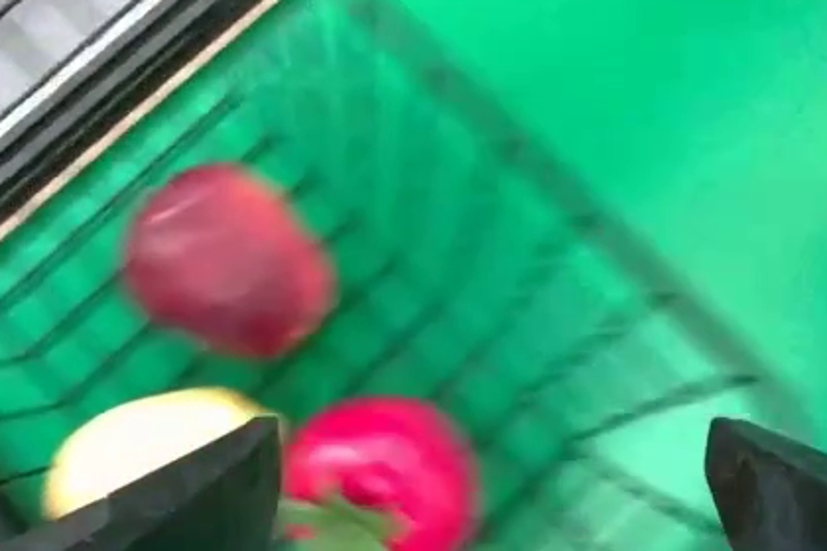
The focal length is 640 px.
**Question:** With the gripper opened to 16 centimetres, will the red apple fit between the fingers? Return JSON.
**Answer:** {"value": true}

